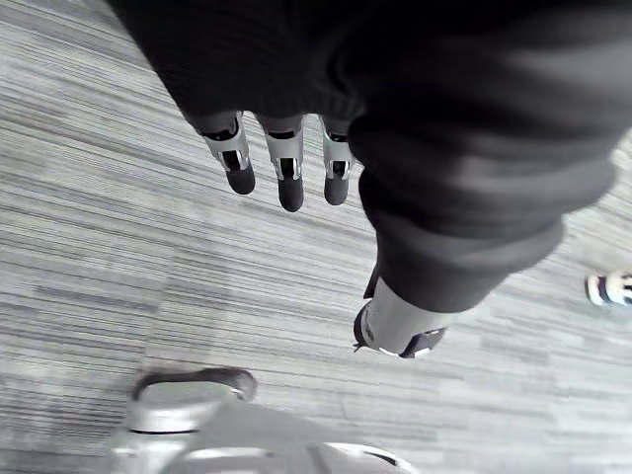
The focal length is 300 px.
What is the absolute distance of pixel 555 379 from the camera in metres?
0.742

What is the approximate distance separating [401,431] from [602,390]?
2.198 ft

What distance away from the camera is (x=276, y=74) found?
0.072 metres

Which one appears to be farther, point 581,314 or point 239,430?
point 581,314

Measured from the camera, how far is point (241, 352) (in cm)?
48.1

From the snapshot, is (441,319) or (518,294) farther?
(518,294)

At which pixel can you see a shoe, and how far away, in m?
[612,288], 0.815 m

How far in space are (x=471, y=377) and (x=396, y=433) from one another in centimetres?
21.1

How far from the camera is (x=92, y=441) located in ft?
1.302

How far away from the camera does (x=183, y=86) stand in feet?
0.265

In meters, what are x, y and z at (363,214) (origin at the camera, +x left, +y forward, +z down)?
(-0.077, 0.601, -0.063)

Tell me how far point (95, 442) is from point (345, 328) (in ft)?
1.303

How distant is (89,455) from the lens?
39.3 centimetres

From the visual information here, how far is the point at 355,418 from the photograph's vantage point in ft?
1.750

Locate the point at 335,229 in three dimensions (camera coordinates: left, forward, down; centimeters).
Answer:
(-1.9, 57.3, -3.1)

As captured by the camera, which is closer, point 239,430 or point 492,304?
point 239,430

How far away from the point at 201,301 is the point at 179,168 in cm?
21.9

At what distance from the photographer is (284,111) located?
8.8 centimetres
